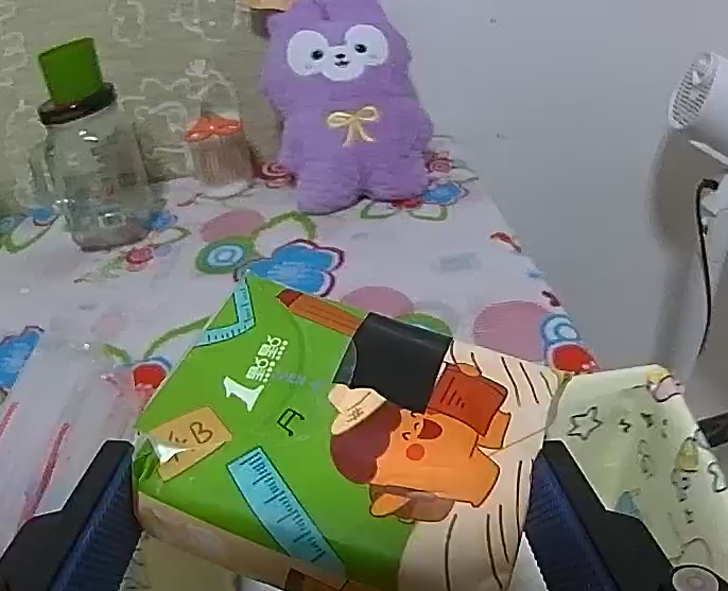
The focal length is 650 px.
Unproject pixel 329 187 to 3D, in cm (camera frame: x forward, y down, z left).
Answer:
(55.3, -9.2, 2.9)

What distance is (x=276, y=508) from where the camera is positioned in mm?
99

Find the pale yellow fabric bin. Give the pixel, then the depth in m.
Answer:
(658, 438), 0.217 m

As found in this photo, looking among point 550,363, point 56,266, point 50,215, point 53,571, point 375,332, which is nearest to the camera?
point 53,571

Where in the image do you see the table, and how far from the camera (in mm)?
(393, 247), 506 mm

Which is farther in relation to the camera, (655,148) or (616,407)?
(655,148)

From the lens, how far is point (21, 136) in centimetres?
63.1

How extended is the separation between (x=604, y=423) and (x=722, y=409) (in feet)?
3.469

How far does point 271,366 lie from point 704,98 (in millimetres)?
595

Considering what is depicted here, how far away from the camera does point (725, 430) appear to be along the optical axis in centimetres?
113.5

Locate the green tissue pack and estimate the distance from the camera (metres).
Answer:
(340,459), 0.104 metres

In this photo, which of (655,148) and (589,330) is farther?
(589,330)

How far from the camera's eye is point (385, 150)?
550mm

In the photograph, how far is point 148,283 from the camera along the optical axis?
50.9cm

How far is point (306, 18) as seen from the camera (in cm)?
57.3

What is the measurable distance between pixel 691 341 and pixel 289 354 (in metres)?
0.779

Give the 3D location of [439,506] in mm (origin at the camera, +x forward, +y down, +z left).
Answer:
(97, 32, -12)

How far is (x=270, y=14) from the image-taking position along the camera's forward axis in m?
0.588

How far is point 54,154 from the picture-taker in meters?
0.511

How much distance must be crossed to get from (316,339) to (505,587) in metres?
0.056
